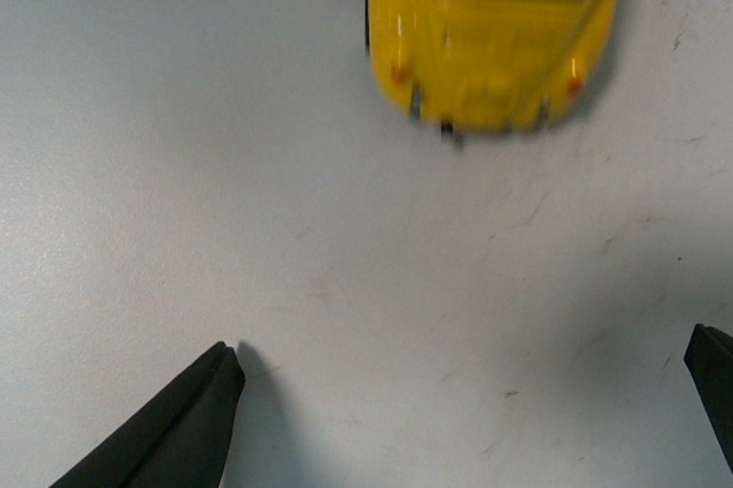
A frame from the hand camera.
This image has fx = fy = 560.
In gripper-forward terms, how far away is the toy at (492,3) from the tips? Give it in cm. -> 1.5 cm.
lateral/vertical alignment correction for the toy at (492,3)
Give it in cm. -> 0.7 cm to the right, then 5.7 cm up.
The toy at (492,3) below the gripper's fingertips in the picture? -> No.
